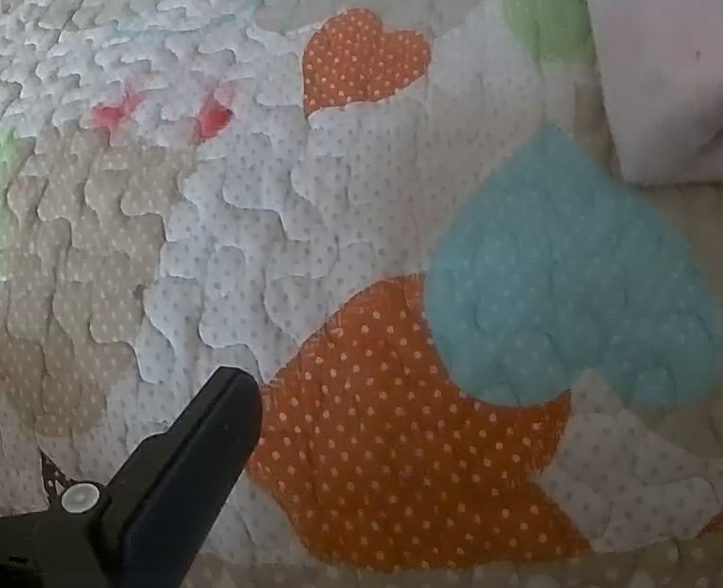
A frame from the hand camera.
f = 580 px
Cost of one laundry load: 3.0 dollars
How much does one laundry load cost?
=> 3.0 dollars
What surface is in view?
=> It is a quilted fabric cover, like a bedspread.
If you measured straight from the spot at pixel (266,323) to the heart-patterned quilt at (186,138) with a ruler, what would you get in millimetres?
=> 86 mm
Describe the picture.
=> A black gripper finger reaches over a quilted cover printed with dots and orange and blue hearts, with a pale pinkish item at the upper right.
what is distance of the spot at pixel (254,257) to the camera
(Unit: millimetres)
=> 177 mm
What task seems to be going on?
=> The gripper is over the quilt holding nothing visible, so the task isn't clear.
